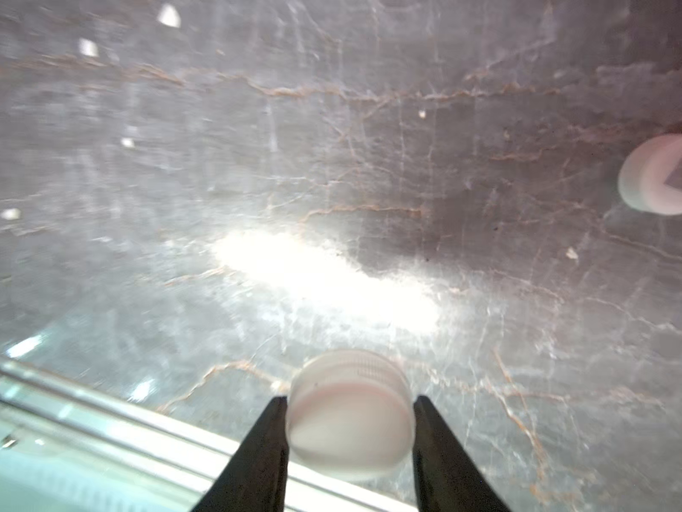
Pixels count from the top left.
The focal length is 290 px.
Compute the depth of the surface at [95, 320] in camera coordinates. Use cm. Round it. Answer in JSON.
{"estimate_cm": 20}
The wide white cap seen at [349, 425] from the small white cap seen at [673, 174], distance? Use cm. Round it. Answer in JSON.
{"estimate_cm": 15}
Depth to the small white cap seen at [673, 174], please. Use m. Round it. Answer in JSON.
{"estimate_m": 0.11}
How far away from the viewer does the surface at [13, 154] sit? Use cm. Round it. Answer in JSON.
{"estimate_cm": 17}
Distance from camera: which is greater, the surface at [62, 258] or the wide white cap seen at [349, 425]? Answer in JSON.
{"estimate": "surface at [62, 258]"}
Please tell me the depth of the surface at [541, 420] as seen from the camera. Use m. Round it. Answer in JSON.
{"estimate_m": 0.17}
